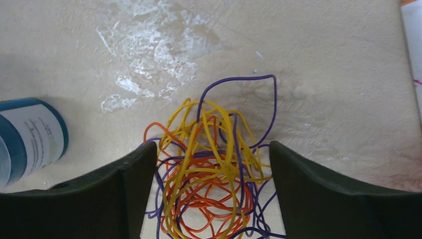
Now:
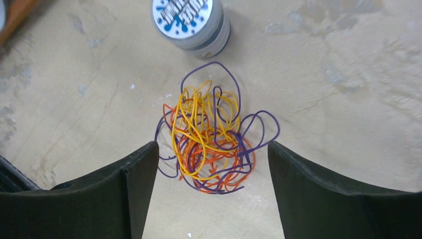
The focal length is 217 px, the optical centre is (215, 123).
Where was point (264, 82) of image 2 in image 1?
hidden
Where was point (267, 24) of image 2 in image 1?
[100, 101]
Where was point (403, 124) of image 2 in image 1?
hidden
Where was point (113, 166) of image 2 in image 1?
on the gripper
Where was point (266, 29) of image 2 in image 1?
[102, 107]
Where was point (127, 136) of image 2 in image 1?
out of view
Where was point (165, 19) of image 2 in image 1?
out of view
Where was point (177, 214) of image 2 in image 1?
out of view
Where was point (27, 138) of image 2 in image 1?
out of view
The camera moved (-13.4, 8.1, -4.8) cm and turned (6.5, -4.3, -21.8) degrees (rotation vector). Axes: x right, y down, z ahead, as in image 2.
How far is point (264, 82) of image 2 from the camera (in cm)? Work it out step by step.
Match in image 1: hidden, so can't triangulate
Estimated depth ≈ 24.8 cm
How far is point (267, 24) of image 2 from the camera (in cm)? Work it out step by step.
Match in image 1: (100, 101)
Lens distortion: small
Corrected for the turn = (100, 101) rotated by (-6.5, 4.3, 21.8) degrees = (132, 89)
Disparity in x = 132 - 267 = -135 px
Pixels from centre = 132 - 215 = -83 px
Depth = (focal length × move right - pixels from centre × move ahead) / disparity = (217 × (-13.4) - (-83) × (-4.8)) / (-135) = (-2907.8 - 398.4) / (-135) = -3306.2 / (-135) = 24.5 cm
